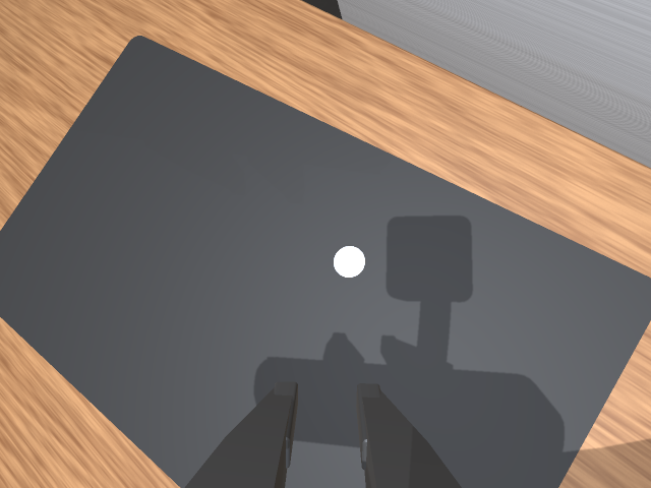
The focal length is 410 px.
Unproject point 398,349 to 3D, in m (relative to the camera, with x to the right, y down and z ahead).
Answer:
(0.045, 0.066, 0.257)

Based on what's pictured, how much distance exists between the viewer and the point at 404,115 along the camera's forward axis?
291 millimetres

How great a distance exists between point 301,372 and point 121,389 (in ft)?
0.446

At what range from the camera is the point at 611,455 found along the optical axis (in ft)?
0.721

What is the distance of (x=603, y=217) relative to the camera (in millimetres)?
246

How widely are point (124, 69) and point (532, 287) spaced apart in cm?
37.1

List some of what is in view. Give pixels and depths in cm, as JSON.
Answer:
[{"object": "coin", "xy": [349, 261], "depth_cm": 27.5}]

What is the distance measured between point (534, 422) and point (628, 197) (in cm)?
14.3

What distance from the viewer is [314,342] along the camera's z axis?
0.271 m

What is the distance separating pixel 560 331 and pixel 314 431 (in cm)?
15.9

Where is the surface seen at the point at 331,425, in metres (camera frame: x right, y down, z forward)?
(0.003, 0.113, 0.257)

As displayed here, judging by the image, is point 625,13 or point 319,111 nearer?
point 319,111

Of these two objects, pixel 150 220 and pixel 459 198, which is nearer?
pixel 459 198

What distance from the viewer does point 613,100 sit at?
708 millimetres

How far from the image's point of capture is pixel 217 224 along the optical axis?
0.307m

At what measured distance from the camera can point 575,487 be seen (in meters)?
0.220

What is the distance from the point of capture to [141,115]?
1.141 feet

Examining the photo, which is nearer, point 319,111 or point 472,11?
point 319,111
